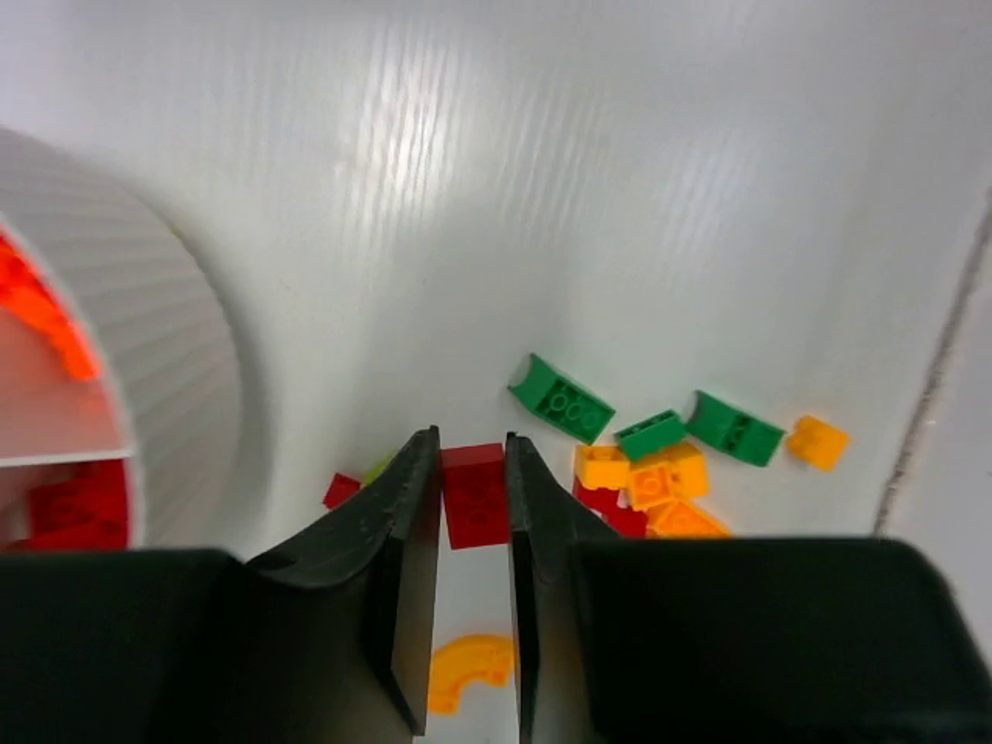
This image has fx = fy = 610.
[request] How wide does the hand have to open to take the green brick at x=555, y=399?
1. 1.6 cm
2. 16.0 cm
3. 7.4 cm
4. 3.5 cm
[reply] 1. 1.6 cm
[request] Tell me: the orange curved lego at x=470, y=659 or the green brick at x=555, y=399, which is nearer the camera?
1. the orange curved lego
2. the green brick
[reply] 2. the green brick
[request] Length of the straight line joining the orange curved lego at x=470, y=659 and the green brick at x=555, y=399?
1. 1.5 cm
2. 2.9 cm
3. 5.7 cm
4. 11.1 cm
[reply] 4. 11.1 cm
